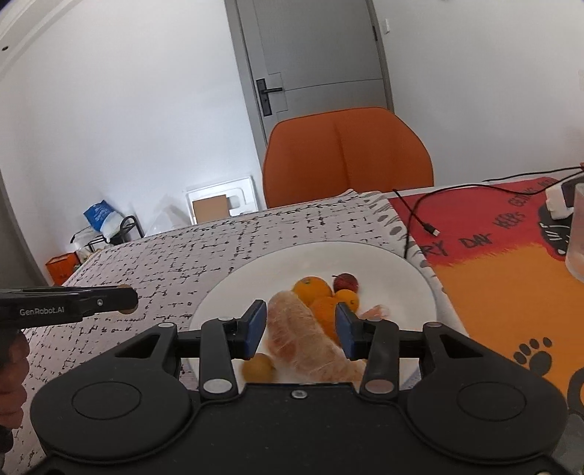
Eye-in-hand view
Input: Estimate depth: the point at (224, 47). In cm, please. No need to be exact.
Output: 136 centimetres, roughly.
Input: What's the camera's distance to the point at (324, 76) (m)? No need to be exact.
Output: Somewhere near 1.44 metres.
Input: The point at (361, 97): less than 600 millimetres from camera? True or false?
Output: false
